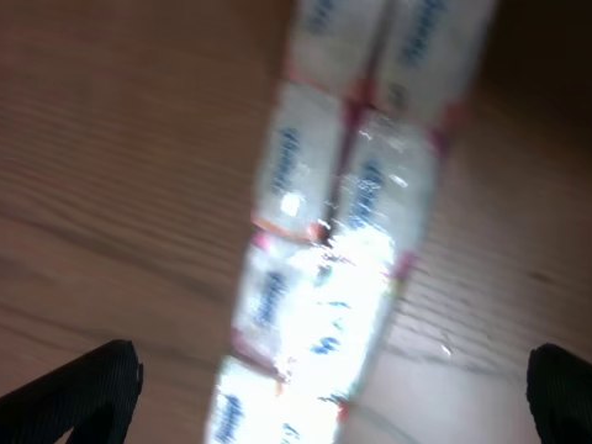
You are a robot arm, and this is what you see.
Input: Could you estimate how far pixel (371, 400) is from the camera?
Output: 22.8cm.
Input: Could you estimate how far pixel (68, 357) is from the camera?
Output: 29.2cm.
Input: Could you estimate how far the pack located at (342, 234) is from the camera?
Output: 14.5cm.
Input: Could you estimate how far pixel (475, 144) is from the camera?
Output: 18.4cm.
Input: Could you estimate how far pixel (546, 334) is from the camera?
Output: 19.1cm.
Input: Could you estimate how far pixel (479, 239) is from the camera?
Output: 19.3cm.
